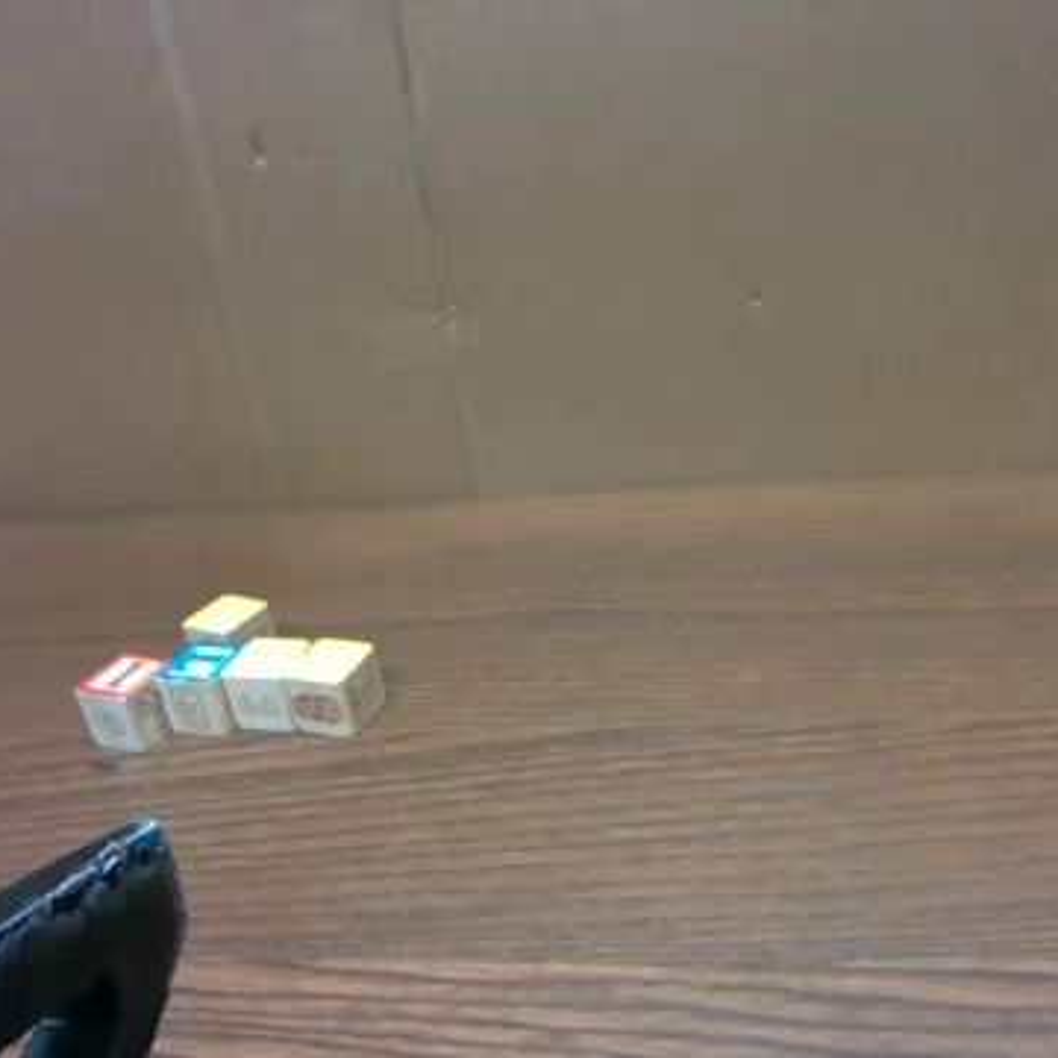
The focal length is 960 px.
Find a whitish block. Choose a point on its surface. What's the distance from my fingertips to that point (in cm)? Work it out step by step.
Where the fingertips would meet: at (633, 875), depth ~ 9.5 cm
Whitish block: at (119, 695), depth ~ 41.3 cm
Ahead = object depth - fingertip depth = 41.3 - 9.5 = 31.8 cm
Right of the fingertips ~ -22.5 cm
Down from the fingertips ~ 3.9 cm
Distance = sqrt(ahead**2 + right**2 + down**2) = sqrt(31.8**2 + (-22.5)**2 + 3.9**2) = 39.1 cm
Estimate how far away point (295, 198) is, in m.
0.57
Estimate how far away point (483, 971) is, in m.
0.30
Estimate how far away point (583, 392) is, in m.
0.61
